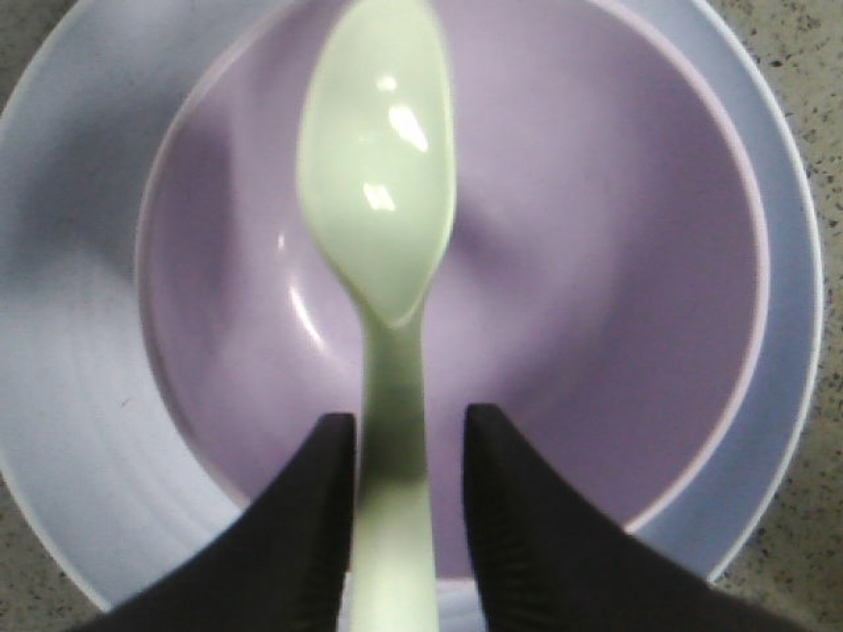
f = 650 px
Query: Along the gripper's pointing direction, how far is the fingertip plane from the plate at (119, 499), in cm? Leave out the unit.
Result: 5.0
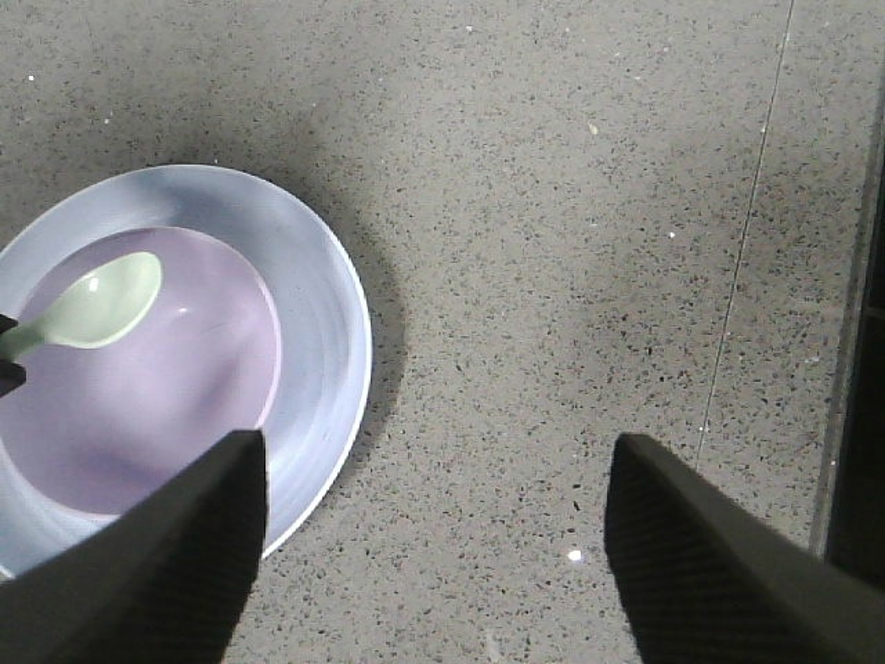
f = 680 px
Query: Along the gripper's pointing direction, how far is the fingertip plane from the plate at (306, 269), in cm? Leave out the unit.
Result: 25.4
